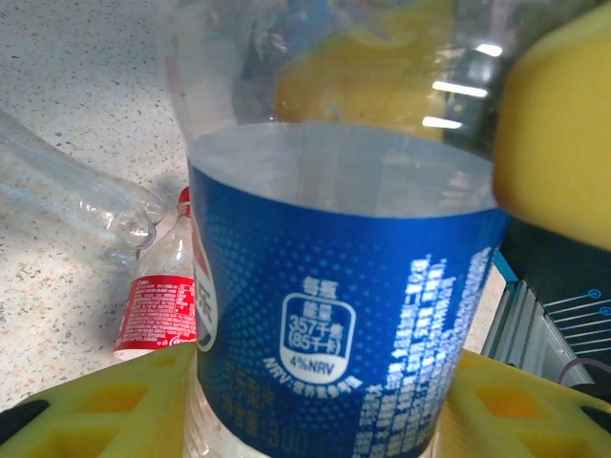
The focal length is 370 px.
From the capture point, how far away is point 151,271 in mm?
235

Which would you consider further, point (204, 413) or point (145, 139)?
point (145, 139)

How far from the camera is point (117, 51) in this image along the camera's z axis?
342mm

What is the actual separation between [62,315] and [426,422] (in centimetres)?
24.9

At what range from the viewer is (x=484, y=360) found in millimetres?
79

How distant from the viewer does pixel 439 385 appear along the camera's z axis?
0.198 ft

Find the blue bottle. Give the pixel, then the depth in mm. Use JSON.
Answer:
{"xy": [345, 287], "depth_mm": 49}

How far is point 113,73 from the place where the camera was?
32.9cm

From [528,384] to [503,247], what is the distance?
2.285ft

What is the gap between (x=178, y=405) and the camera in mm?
75

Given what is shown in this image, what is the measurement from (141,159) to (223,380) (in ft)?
0.955

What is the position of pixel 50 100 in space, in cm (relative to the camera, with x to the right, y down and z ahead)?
(-19.8, -9.9, 28.6)

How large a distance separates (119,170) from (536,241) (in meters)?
0.660

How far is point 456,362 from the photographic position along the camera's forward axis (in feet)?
0.208

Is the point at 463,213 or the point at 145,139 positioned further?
the point at 145,139

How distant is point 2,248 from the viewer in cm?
23.1

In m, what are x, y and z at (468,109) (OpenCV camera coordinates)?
(0.020, -0.014, 0.045)

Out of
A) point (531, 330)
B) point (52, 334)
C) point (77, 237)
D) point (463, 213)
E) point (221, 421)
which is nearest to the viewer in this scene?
point (463, 213)
